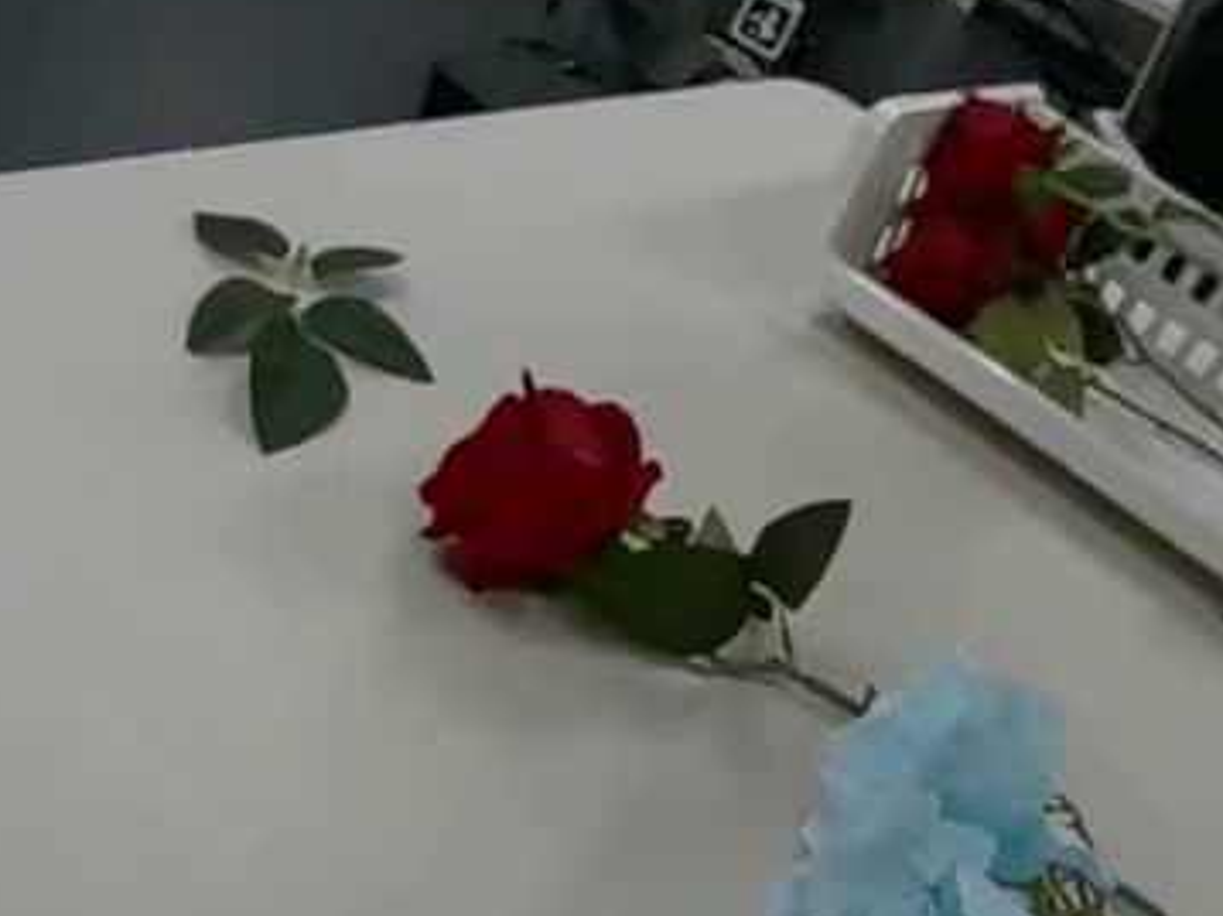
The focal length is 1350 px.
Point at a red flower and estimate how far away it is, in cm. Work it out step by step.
Position in the image: (544, 480)
Opposite edges: (455, 571), (619, 407)
Apparent size = √((619 - 455)² + (571 - 407)²) = 232 px
Real size ≈ 8.1 cm
Depth = focal length · real size / apparent size = 1350 · 8.1 / 232 = 47.1 cm
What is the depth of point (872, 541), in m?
0.61
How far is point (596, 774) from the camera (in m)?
0.43
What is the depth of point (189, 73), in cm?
243.6
